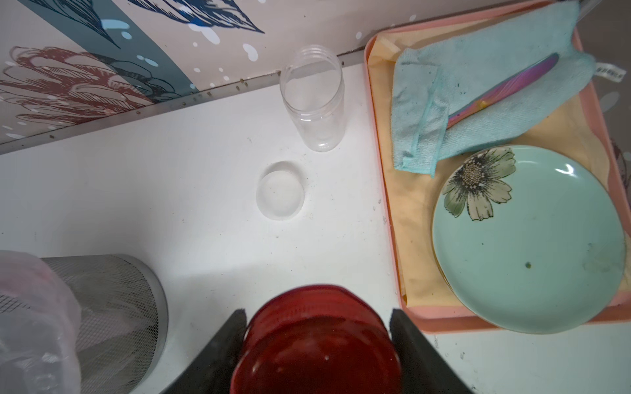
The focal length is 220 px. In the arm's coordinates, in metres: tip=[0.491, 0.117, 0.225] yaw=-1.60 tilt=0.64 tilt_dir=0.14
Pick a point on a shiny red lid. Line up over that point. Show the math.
Shiny red lid: pixel (317, 358)
Spot straight below the gripper: (318, 320)
Error right in the picture: about 0.002 m
Error up in the picture: about -0.003 m
Picture right, in the arm's axes = (cos(yaw), sin(yaw)) = (cos(-1.60), sin(-1.60)) = (-0.029, -1.000)
Picture up, in the arm's axes = (-sin(yaw), cos(yaw)) = (1.000, -0.029)
Move = error right * picture right + error up * picture up = 0.002 * (-0.029, -1.000) + (-0.003) * (1.000, -0.029) = (-0.003, -0.002) m
New position = tip + move = (0.491, 0.117) + (-0.003, -0.002) = (0.488, 0.115) m
Distance to move = sqrt((-0.003)^2 + (-0.002)^2) = 0.004 m
Lined up to begin with (within 0.02 m)? 0.004 < 0.02, so yes
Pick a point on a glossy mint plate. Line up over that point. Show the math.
Glossy mint plate: pixel (529, 238)
Spot straight below the gripper: (318, 320)
Error right in the picture: about 0.229 m
Error up in the picture: about 0.033 m
Picture right, in the arm's axes = (cos(yaw), sin(yaw)) = (cos(-1.60), sin(-1.60)) = (-0.029, -1.000)
Picture up, in the arm's axes = (-sin(yaw), cos(yaw)) = (1.000, -0.029)
Move = error right * picture right + error up * picture up = 0.229 * (-0.029, -1.000) + 0.033 * (1.000, -0.029) = (0.026, -0.230) m
New position = tip + move = (0.491, 0.117) + (0.026, -0.230) = (0.517, -0.113) m
Distance to move = sqrt(0.026^2 + (-0.230)^2) = 0.231 m
Lined up to begin with (within 0.02 m)? 0.231 >= 0.02, so no
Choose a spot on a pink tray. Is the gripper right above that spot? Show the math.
Pink tray: pixel (382, 190)
Spot straight below the gripper: (318, 320)
Error right in the picture: about 0.061 m
Error up in the picture: about 0.089 m
Picture right, in the arm's axes = (cos(yaw), sin(yaw)) = (cos(-1.60), sin(-1.60)) = (-0.029, -1.000)
Picture up, in the arm's axes = (-sin(yaw), cos(yaw)) = (1.000, -0.029)
Move = error right * picture right + error up * picture up = 0.061 * (-0.029, -1.000) + 0.089 * (1.000, -0.029) = (0.087, -0.064) m
New position = tip + move = (0.491, 0.117) + (0.087, -0.064) = (0.578, 0.053) m
Distance to move = sqrt(0.087^2 + (-0.064)^2) = 0.108 m
Lined up (within 0.02 m)? 0.108 >= 0.02, so no
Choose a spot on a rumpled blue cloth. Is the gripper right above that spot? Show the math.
Rumpled blue cloth: pixel (478, 89)
Spot straight below the gripper: (318, 320)
Error right in the picture: about 0.188 m
Error up in the picture: about 0.215 m
Picture right, in the arm's axes = (cos(yaw), sin(yaw)) = (cos(-1.60), sin(-1.60)) = (-0.029, -1.000)
Picture up, in the arm's axes = (-sin(yaw), cos(yaw)) = (1.000, -0.029)
Move = error right * picture right + error up * picture up = 0.188 * (-0.029, -1.000) + 0.215 * (1.000, -0.029) = (0.210, -0.194) m
New position = tip + move = (0.491, 0.117) + (0.210, -0.194) = (0.701, -0.077) m
Distance to move = sqrt(0.210^2 + (-0.194)^2) = 0.286 m
Lined up (within 0.02 m)? 0.286 >= 0.02, so no
